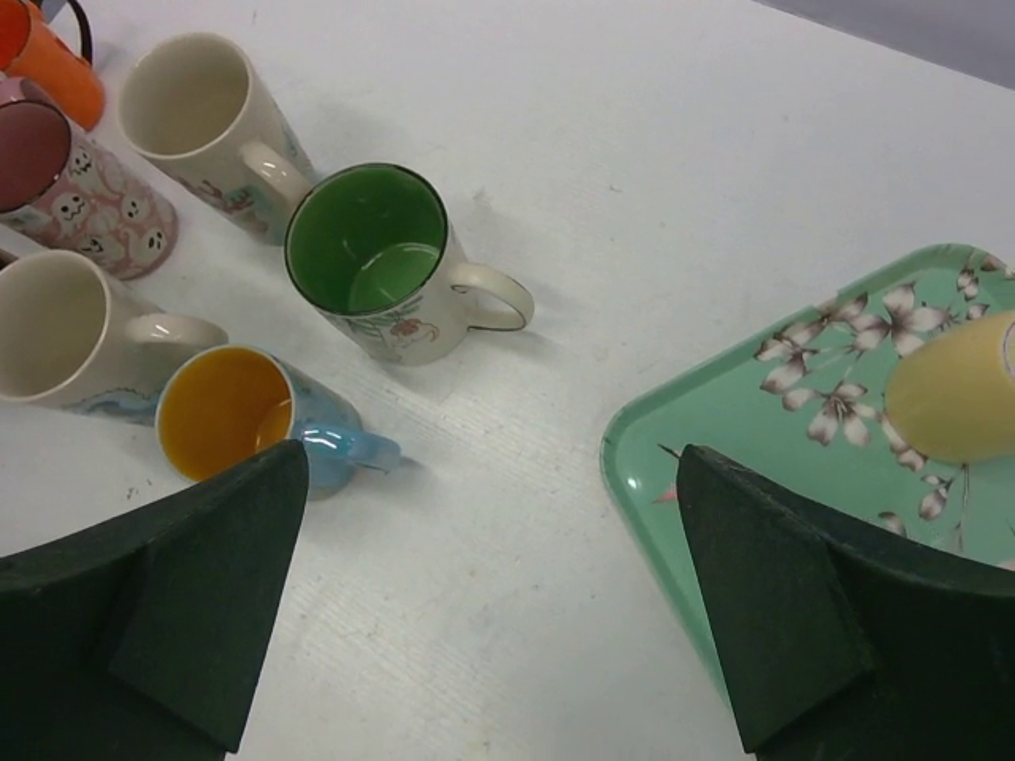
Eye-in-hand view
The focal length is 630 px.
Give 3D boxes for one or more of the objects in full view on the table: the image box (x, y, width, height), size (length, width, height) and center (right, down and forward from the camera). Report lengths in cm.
1. white mug green interior: [285, 163, 249, 202]; [14.2, 10.2, 10.8]; [-6.6, -5.9, 42.0] cm

